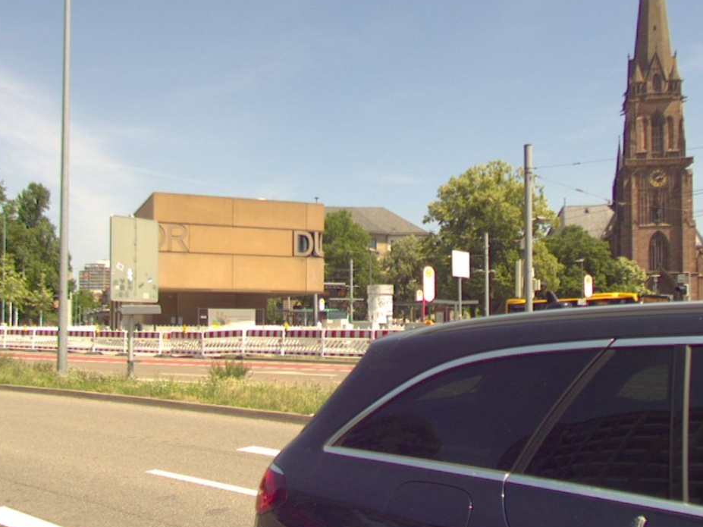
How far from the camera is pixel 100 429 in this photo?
9.61 meters

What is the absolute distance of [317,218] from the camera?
40.8m

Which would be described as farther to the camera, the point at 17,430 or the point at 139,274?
the point at 139,274

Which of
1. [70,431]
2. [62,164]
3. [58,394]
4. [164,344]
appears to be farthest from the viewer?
[164,344]

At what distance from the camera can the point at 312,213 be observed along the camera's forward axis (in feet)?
134

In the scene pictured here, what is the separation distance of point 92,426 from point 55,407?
2.61 meters

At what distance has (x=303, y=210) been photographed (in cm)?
4048

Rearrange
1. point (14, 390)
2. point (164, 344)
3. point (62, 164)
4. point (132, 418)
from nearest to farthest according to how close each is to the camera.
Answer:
point (132, 418), point (14, 390), point (62, 164), point (164, 344)

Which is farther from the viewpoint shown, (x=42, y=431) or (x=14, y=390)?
(x=14, y=390)

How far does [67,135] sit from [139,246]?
3399 millimetres

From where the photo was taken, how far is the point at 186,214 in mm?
37927

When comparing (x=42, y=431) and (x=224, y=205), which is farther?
(x=224, y=205)

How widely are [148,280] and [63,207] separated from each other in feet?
9.03

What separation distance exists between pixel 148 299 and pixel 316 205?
2614cm

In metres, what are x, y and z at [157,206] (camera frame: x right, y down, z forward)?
(-9.78, -2.75, 37.37)

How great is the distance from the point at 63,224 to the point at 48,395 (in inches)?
161

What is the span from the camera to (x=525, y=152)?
25.7 metres

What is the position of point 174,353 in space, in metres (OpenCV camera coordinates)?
(-7.43, 3.61, 30.78)

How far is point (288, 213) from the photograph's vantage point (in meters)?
40.2

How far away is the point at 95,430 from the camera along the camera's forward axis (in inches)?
377

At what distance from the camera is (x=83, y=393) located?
43.2 feet

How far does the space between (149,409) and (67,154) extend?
6.99 m

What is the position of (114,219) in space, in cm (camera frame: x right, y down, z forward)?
(-459, -81, 1438)
